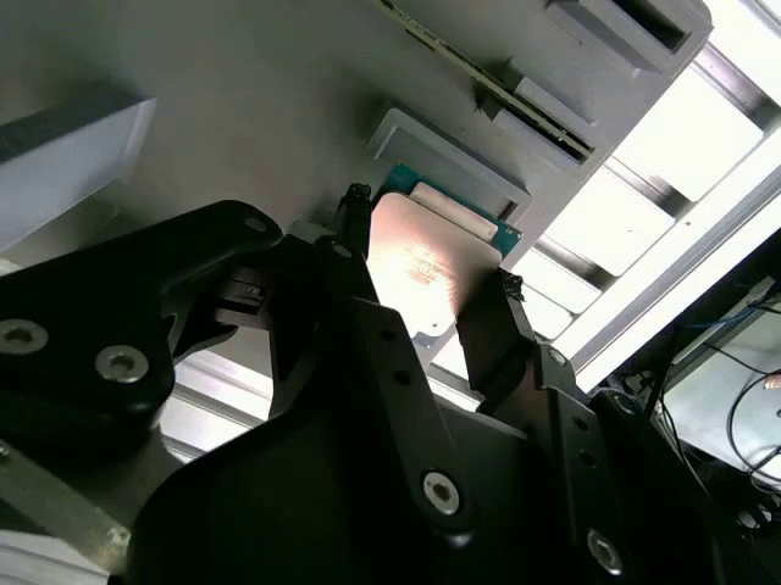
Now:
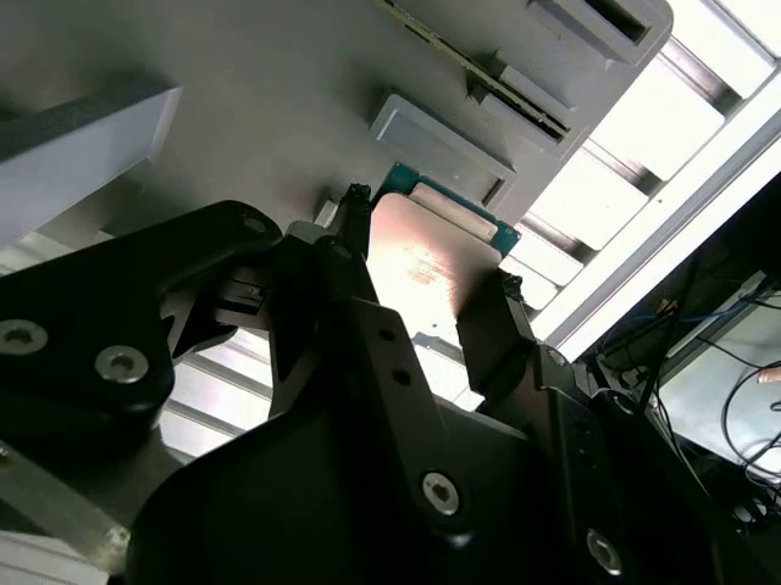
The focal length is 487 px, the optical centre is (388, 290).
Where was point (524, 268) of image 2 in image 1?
[536, 295]
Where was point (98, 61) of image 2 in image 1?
[60, 70]
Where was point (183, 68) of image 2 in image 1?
[156, 78]
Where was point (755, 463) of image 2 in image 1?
[761, 470]
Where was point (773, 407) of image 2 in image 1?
[778, 414]
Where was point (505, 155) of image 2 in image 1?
[518, 174]
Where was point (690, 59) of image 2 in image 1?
[725, 67]
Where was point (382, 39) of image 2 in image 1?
[380, 45]
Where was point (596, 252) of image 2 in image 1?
[615, 278]
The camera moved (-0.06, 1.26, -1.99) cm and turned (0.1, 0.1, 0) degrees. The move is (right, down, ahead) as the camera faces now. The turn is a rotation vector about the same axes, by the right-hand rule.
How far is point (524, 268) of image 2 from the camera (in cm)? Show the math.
Same point in image 1: (536, 295)
Lens distortion: small
Corrected for the turn = (536, 295) rotated by (-0.1, -0.1, 0) degrees = (535, 296)
Parallax in y = 296 - 268 = 28 px
Pixels from centre = 296 - 290 = 6 px
Depth = (focal length × move down - pixels from centre × move ahead) / parallax = (487 × 1.26 - 6 × (-1.99)) / 28 = (613.62 - (-11.94)) / 28 = 625.56 / 28 = 22.3 cm
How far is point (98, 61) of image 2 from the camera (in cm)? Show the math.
Same point in image 1: (60, 70)
Lens distortion: small
Corrected for the turn = (60, 70) rotated by (-0.1, -0.1, 0) degrees = (59, 71)
Parallax in x = 59 - 98 = -39 px
Pixels from centre = 59 - 388 = -329 px
Depth = (focal length × move right - pixels from centre × move ahead) / parallax = (487 × (-0.06) - (-329) × (-1.99)) / (-39) = (-29.22 - 654.71) / (-39) = -683.93 / (-39) = 17.5 cm
